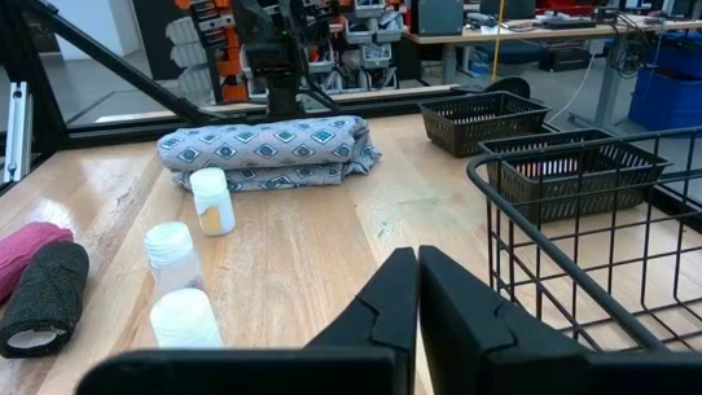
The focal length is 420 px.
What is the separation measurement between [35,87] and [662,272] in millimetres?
806

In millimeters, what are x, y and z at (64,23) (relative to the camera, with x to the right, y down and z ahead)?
(-406, -246, 609)

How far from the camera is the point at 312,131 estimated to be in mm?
476

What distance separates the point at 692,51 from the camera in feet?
8.178

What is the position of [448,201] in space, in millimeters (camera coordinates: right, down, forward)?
(108, 4, 458)

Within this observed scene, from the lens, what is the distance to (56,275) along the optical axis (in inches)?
12.79

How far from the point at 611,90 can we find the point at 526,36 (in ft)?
3.384

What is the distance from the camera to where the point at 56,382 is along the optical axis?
277 mm

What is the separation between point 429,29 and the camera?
85.58 inches

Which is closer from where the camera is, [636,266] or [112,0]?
[636,266]

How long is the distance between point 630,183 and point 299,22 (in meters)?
0.415

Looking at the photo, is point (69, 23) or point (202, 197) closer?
point (202, 197)

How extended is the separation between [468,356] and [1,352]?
34.0cm

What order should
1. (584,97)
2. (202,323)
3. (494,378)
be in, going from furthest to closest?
(584,97) > (202,323) > (494,378)

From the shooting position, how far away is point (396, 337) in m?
0.061

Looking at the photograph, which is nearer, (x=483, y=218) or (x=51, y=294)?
(x=51, y=294)

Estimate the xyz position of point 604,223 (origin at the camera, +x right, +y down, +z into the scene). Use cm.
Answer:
(24.9, 2.6, 39.9)

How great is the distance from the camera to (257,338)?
11.75 inches

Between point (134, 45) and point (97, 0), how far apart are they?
47.2 cm

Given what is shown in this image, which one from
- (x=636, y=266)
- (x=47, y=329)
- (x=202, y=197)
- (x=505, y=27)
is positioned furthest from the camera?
(x=505, y=27)

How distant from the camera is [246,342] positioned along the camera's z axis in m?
0.297

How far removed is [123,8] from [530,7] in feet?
12.347

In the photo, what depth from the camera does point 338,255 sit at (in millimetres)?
380
